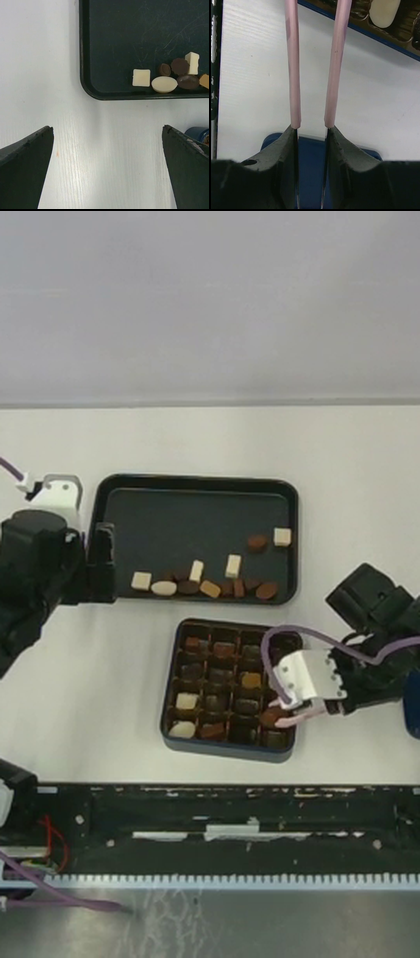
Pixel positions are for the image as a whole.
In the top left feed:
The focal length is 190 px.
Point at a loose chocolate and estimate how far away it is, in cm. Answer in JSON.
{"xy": [163, 84], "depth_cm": 30.4}
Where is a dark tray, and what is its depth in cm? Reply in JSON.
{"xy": [131, 34], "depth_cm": 32.5}
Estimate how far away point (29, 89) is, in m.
0.318
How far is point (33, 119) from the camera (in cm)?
31.4
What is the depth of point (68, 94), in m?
0.318
